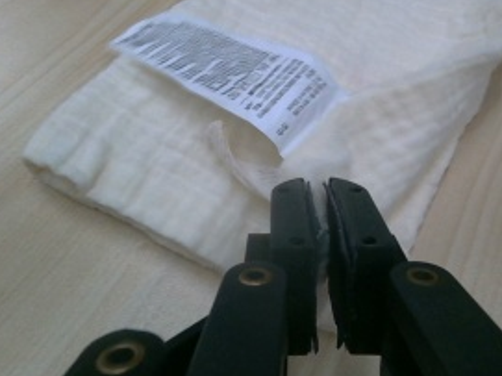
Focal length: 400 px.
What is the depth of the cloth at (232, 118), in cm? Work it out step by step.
Physical size ≈ 16.1 cm
Edge pixels: (49, 118), (473, 118)
Size in the image = 473 - 49 = 424 px
Depth = focal length · physical size / size in the image = 400 · 16.1 / 424 = 15.2 cm
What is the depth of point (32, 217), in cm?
12.5
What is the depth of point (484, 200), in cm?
14.9
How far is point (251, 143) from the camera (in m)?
0.12
